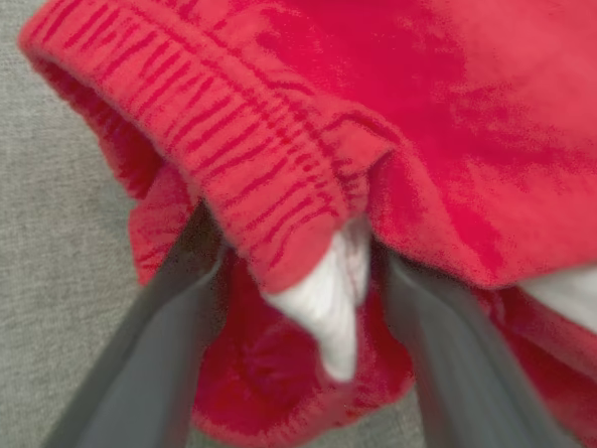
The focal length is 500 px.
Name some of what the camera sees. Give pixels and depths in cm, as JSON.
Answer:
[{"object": "waistband", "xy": [209, 115], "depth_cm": 7.1}]

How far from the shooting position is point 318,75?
0.078 m

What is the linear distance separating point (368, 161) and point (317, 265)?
0.058 ft

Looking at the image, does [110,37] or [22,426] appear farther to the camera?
[22,426]

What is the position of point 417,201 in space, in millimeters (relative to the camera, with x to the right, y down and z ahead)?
(19, -4, 79)

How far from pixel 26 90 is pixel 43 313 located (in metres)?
0.069

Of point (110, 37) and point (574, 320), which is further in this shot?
point (574, 320)

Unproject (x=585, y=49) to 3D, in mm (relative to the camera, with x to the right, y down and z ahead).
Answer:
(55, -33, 89)

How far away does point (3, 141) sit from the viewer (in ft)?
0.421

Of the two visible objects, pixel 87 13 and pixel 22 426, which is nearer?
pixel 87 13

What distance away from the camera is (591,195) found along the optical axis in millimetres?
82

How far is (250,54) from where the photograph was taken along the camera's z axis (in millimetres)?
73

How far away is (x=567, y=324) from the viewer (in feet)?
0.307

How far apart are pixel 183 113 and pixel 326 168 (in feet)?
0.075

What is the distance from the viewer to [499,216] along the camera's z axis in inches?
3.25

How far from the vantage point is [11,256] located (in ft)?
0.376

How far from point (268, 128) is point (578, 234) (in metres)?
0.054

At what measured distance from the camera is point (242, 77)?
70mm
